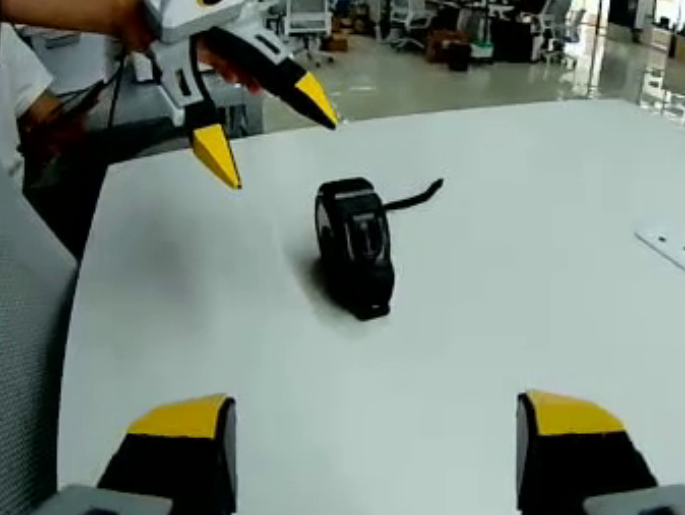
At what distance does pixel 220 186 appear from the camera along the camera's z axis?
1.696ft

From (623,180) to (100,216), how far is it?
70.6cm

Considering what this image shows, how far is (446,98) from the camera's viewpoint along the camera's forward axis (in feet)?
10.417

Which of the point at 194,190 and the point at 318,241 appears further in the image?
the point at 194,190

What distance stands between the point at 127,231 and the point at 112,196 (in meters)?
0.098

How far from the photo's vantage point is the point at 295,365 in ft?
0.983

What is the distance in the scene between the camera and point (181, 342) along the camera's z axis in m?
0.313

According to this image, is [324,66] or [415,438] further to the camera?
[324,66]

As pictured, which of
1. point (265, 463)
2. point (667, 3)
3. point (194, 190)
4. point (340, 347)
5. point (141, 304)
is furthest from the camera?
point (667, 3)

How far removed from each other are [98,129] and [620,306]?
117.3cm

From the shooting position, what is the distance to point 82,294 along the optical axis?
0.351 meters

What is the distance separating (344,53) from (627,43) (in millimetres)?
3927

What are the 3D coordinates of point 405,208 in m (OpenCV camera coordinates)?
(0.069, -0.053, 0.469)

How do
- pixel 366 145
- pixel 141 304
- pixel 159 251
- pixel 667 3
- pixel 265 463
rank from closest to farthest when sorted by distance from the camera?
1. pixel 265 463
2. pixel 141 304
3. pixel 159 251
4. pixel 366 145
5. pixel 667 3

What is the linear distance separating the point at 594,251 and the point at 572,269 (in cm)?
4.8

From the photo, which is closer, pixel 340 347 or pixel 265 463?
pixel 265 463

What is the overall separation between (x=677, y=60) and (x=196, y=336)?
20.836 ft

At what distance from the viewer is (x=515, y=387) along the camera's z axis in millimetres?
272

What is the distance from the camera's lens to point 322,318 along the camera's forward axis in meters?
0.336

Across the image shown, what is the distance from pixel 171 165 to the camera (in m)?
0.568

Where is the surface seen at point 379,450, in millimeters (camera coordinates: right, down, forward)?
(20, 118, 243)

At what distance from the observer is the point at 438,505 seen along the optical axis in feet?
0.689

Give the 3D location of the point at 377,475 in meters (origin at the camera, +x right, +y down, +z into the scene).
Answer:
(0.017, 0.129, 0.229)
